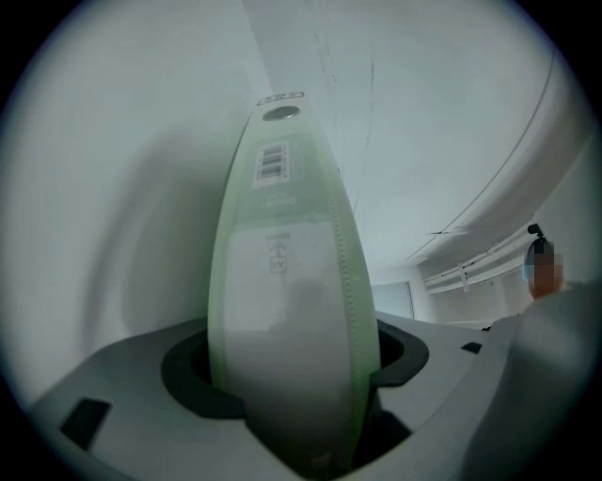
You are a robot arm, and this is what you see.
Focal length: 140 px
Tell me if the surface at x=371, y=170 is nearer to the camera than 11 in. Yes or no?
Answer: no
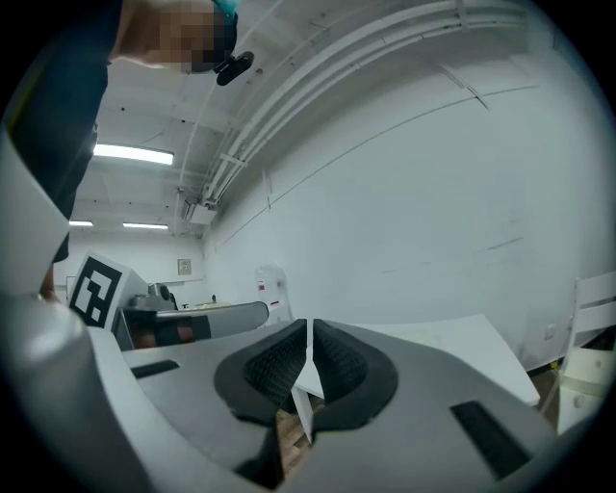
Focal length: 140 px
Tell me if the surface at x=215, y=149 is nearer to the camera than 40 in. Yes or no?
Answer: no
